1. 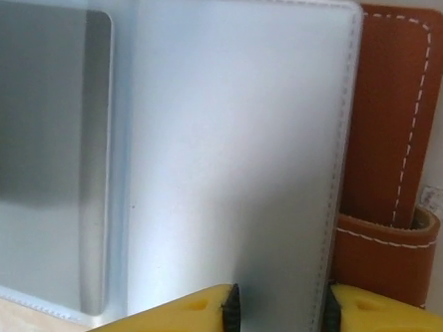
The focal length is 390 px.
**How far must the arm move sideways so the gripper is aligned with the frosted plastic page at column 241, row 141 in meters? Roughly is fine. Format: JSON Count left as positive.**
{"left_m": 0.01}

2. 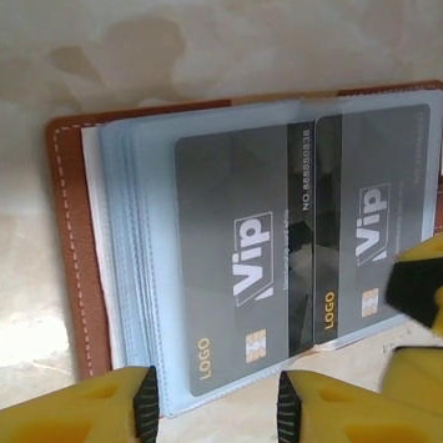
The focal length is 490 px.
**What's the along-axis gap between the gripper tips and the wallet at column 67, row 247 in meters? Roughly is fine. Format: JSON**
{"value_m": 0.05}

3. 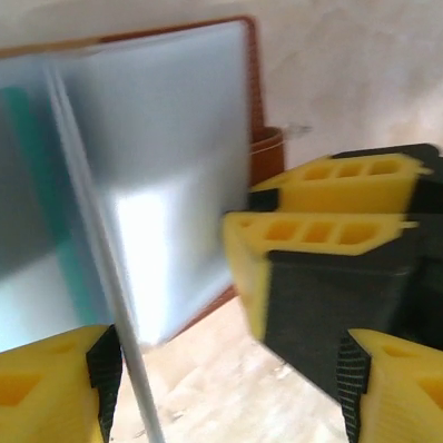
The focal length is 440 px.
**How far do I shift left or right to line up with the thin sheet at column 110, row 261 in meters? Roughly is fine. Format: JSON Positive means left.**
{"left_m": 0.03}

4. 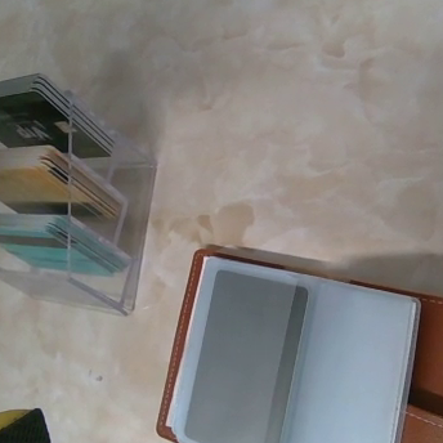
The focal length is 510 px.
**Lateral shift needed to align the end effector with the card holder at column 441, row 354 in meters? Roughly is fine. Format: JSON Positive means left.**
{"left_m": -0.06}

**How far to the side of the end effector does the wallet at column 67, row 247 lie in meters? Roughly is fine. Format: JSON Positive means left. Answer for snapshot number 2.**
{"left_m": 0.04}

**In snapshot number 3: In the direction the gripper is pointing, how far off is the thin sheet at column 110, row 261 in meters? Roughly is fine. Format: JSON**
{"value_m": 0.03}

